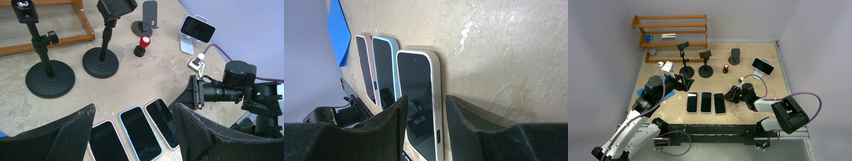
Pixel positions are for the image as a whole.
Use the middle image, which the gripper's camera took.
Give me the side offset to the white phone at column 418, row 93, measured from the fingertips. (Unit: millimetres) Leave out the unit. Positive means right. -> -11
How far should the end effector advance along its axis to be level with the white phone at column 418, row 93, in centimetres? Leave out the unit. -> 1.8
